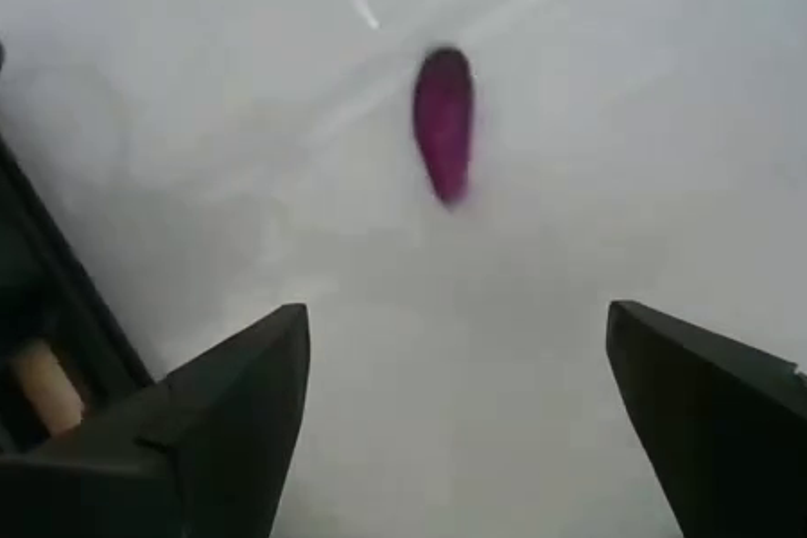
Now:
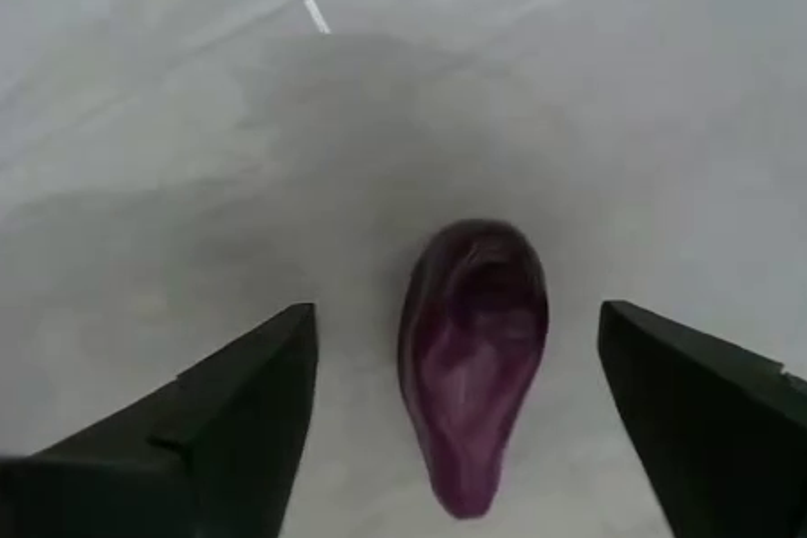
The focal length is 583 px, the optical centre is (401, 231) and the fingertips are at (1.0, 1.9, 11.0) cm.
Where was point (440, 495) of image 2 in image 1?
[439, 195]
